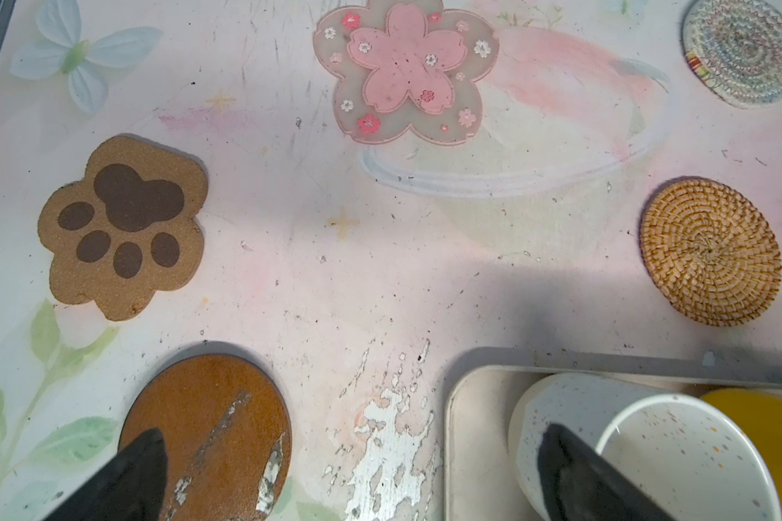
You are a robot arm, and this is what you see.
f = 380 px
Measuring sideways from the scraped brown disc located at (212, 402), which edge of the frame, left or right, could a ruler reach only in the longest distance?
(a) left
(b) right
(b)
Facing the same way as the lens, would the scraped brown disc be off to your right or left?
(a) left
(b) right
(a)
